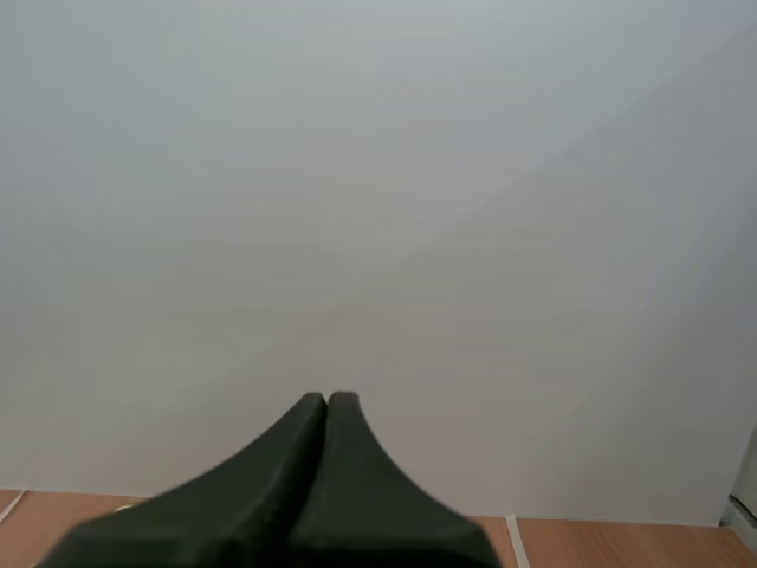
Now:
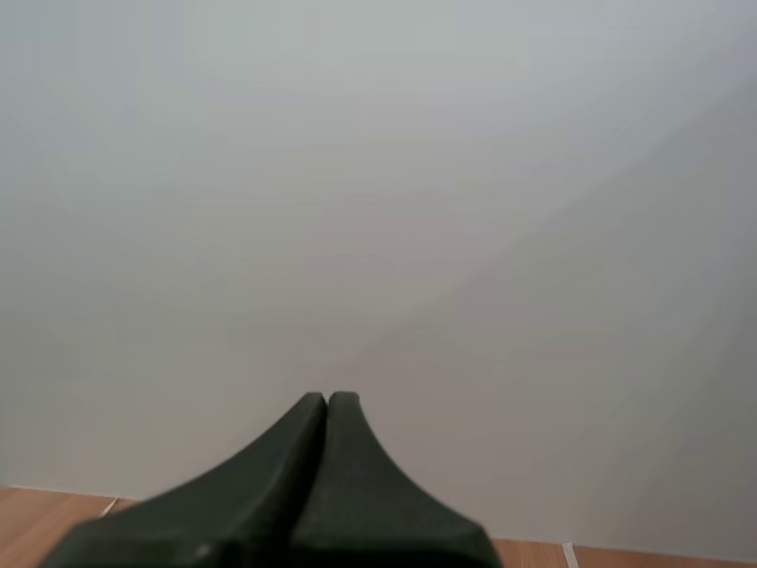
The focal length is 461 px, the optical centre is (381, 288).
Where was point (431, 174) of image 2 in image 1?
[379, 128]
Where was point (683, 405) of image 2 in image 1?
[638, 383]
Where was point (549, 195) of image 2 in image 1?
[514, 158]
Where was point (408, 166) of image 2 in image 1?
[352, 116]
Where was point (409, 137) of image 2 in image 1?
[354, 81]
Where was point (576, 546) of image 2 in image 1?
[519, 518]
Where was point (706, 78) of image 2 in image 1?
[701, 23]
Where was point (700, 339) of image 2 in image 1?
[662, 317]
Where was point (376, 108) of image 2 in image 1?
[313, 41]
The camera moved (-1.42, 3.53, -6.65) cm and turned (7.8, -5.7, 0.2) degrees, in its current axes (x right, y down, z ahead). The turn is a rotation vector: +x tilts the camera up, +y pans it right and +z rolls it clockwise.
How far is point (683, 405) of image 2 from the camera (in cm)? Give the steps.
Same point in image 1: (638, 383)
Lens distortion: small
With the camera's turn undone = (638, 383) rotated by (-7.8, 5.7, -0.2) degrees = (715, 458)
Shift in y = 458 - 405 = 53 px
Pixels from centre = 458 - 288 = 170 px
Depth = (focal length · move down - pixels from centre · move ahead) / shift = (461 · 3.53 - 170 · (-6.65)) / 53 = (1627.33 - (-1130.5)) / 53 = 2757.83 / 53 = 52.0 cm
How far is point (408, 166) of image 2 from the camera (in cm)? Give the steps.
Same point in image 1: (352, 116)
Lens distortion: small
With the camera's turn undone = (352, 116) rotated by (-7.8, 5.7, -0.2) degrees = (398, 185)
Shift in y = 185 - 166 = 19 px
Pixels from centre = 185 - 288 = -103 px
Depth = (focal length · move down - pixels from centre · move ahead) / shift = (461 · 3.53 - (-103) · (-6.65)) / 19 = (1627.33 - 684.95) / 19 = 942.38 / 19 = 49.6 cm
